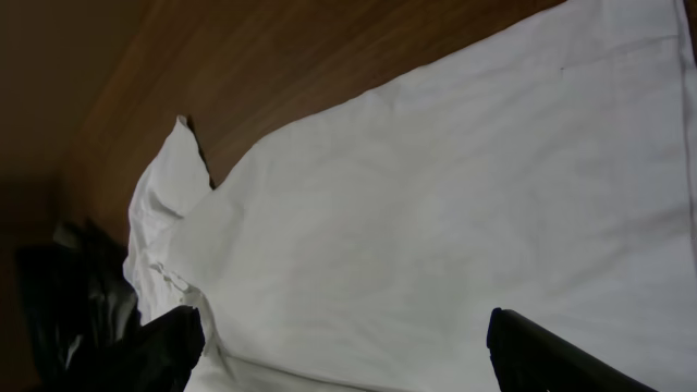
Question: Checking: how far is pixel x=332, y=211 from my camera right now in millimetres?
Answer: 312 millimeters

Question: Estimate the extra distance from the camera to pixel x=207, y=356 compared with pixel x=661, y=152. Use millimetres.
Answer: 290 millimeters

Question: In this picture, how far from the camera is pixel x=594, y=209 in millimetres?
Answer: 194 millimeters

